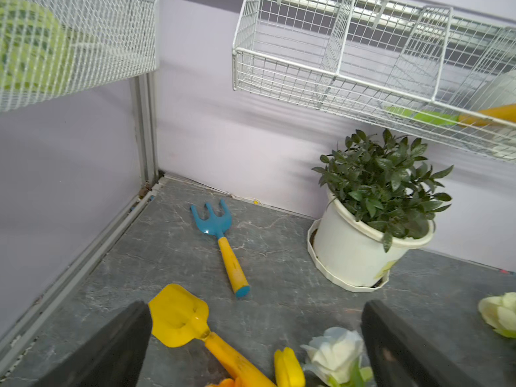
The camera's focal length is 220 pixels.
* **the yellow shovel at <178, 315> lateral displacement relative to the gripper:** left 0.098m
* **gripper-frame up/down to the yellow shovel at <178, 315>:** down 0.189m
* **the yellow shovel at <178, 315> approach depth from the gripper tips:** 0.128m
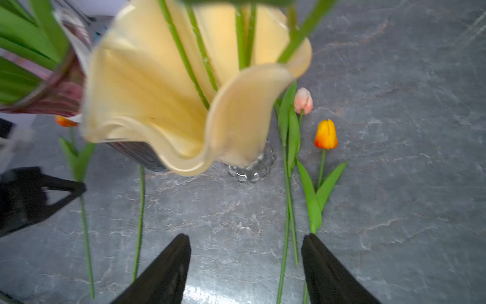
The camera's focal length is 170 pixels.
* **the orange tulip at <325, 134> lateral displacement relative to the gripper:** right 0.124m
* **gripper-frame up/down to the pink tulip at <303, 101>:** up 0.024m
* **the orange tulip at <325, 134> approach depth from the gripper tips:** 0.183m
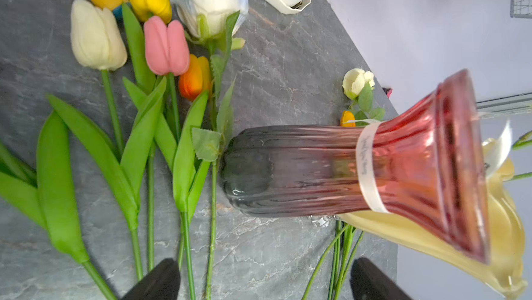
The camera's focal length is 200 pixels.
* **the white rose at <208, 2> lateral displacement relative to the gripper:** left 0.050m
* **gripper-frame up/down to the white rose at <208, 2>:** up 0.120m
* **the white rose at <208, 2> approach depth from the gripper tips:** 0.169m
